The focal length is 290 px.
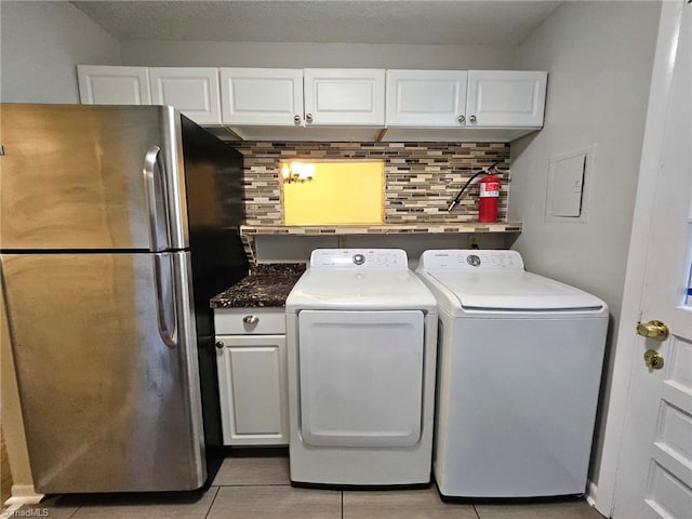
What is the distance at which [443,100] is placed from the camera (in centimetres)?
159

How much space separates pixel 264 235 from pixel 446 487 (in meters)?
1.68

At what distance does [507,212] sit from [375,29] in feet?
4.63

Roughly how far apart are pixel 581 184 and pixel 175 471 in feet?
7.38

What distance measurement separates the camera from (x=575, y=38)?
1384 mm

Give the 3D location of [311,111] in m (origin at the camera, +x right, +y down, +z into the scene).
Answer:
(-0.18, -0.80, 1.58)

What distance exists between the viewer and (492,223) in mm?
1861

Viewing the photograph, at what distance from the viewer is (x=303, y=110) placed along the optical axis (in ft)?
5.18

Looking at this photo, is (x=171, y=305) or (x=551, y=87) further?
(x=551, y=87)

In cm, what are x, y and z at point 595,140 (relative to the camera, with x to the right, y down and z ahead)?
(109, -52, 128)

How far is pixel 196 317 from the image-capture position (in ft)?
4.16

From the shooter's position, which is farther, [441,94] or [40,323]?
[441,94]

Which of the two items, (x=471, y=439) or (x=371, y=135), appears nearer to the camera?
(x=471, y=439)

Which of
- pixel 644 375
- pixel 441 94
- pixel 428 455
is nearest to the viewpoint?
pixel 644 375

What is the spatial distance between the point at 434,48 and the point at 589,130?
3.47ft

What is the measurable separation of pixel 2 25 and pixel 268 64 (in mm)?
1148

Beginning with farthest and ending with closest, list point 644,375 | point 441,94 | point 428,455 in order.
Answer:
point 441,94
point 428,455
point 644,375

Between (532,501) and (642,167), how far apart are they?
4.84 ft

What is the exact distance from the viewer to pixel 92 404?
124cm

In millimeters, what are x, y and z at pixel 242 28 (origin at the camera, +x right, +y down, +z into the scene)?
(-590, -1318, 1667)

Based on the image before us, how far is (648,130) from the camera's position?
102 cm

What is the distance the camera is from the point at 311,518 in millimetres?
1262

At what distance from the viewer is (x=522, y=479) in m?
1.28
